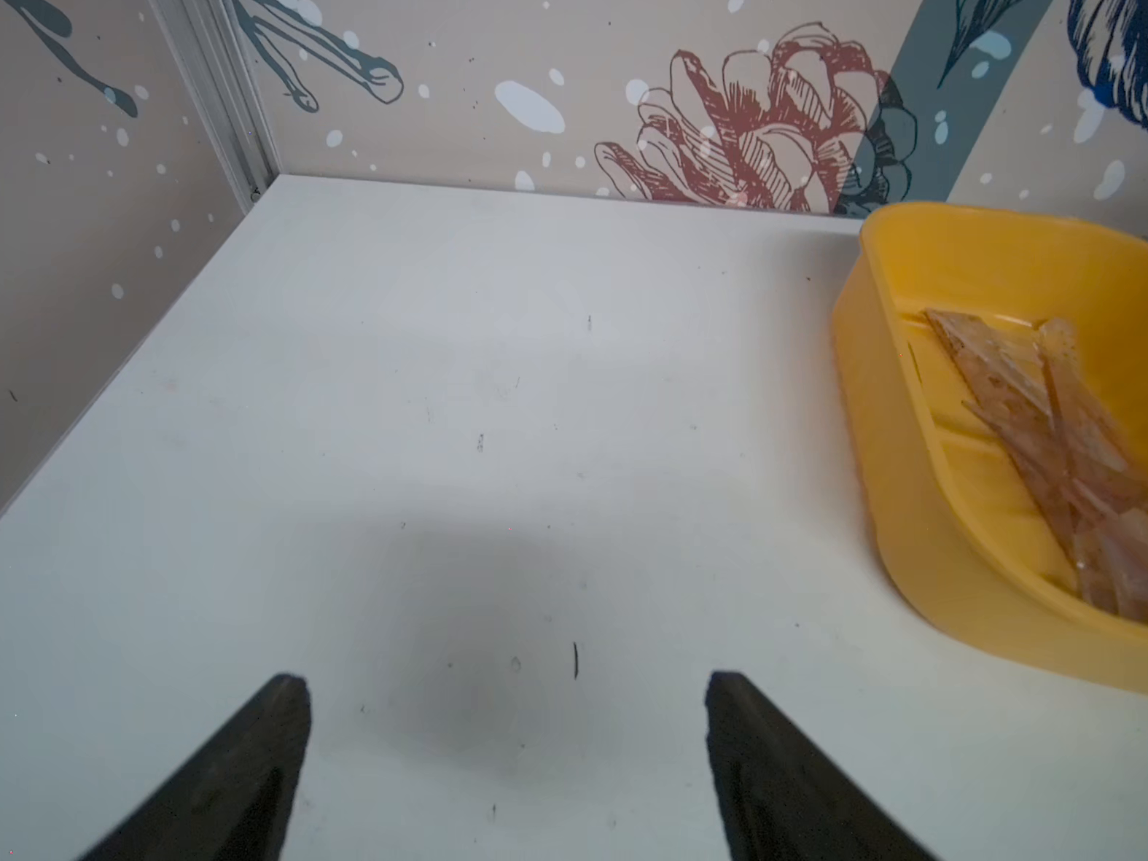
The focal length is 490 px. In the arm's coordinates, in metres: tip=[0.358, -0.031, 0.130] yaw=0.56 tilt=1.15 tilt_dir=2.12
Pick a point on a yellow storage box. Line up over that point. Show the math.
Yellow storage box: at (971, 552)
Going straight down, the gripper lands at: (507, 765)
Error right in the image ≈ 0.171 m
Error up in the image ≈ 0.054 m
Image right, in the arm's axes = (cos(yaw), sin(yaw)) = (cos(0.56), sin(0.56)) = (0.847, 0.531)
Image up, in the arm's axes = (-sin(yaw), cos(yaw)) = (-0.531, 0.847)
Move = error right · image right + error up · image up = 0.171 · (0.847, 0.531) + 0.054 · (-0.531, 0.847) = (0.116, 0.137) m
Target = tip + move = (0.358, -0.031) + (0.116, 0.137) = (0.474, 0.106) m
Length of the move = √(0.116² + 0.137²) = 0.180 m
Lined up to begin with (within 0.02 m)? 0.180 ≥ 0.02, so no
